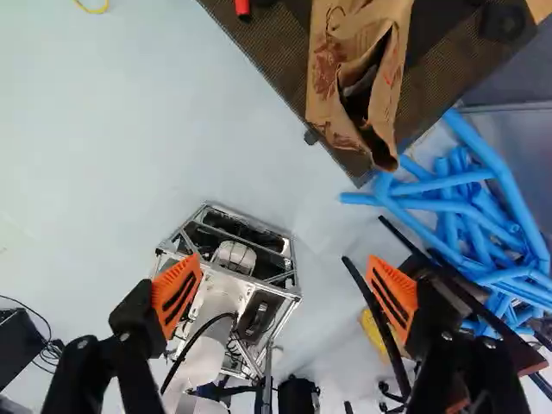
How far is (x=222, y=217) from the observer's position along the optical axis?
1081mm

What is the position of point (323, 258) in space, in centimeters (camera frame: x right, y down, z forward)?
(26.3, 28.9, 138.7)

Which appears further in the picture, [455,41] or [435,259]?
[435,259]

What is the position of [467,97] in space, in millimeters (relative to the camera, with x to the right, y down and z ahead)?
(802, -517, 877)

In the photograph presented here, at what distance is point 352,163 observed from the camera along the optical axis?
0.516 metres

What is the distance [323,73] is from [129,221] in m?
1.385

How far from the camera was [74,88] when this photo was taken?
0.981 metres

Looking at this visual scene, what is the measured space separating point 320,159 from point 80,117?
1280mm

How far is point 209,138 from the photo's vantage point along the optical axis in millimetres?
1087

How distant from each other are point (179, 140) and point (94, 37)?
0.566 m

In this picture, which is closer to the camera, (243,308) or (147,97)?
(243,308)

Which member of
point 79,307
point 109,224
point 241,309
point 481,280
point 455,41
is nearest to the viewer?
point 455,41

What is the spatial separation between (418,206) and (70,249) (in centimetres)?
214.9

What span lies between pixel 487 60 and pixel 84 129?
1.632m

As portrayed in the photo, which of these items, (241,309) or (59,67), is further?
(59,67)

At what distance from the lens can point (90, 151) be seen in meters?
1.099

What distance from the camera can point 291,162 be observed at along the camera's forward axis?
1.139 metres

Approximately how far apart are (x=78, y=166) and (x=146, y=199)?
39.5cm

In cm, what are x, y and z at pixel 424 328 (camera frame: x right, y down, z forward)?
(7.6, 6.1, 11.1)

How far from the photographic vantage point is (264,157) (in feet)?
3.698

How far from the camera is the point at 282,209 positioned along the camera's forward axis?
1.246m

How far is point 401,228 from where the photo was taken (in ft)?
4.288

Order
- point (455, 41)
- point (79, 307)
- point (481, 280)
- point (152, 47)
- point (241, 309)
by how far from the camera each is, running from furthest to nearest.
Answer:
point (79, 307) > point (481, 280) > point (152, 47) > point (241, 309) > point (455, 41)
